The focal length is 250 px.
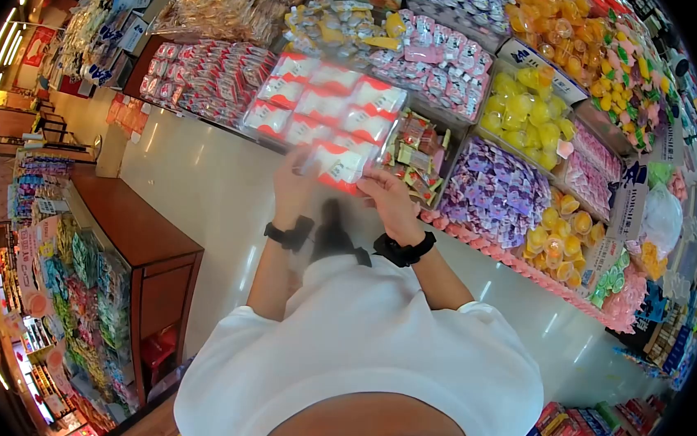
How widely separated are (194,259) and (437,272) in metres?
1.715

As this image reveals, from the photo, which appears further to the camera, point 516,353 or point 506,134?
point 506,134

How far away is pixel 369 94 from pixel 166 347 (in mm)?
2566

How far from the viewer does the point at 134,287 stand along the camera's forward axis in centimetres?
102.1

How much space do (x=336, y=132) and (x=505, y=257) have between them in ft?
1.812

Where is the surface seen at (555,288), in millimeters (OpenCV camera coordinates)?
(639, 215, 557)

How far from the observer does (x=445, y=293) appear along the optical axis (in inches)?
15.86

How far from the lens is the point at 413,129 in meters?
0.651

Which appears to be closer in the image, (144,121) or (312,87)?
(312,87)

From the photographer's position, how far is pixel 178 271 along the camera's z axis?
147.1 centimetres

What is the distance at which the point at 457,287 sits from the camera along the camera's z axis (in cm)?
40.5

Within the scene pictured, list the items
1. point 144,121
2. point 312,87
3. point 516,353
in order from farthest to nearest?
point 144,121 → point 312,87 → point 516,353

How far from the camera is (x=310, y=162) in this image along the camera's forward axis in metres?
0.456

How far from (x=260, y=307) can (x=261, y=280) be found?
4.9 centimetres

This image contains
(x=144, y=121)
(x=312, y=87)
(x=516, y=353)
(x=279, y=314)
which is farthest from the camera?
(x=144, y=121)

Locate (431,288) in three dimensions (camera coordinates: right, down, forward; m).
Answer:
(0.144, 0.122, 0.410)

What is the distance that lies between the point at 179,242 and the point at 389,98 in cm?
155.5

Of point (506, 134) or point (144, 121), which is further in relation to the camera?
point (144, 121)

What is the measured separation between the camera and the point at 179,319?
1665 mm

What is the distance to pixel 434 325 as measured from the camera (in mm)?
280

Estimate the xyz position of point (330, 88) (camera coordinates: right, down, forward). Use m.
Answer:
(-0.040, -0.309, 0.546)

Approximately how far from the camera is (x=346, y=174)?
452 millimetres

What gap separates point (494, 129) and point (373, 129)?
1.045ft
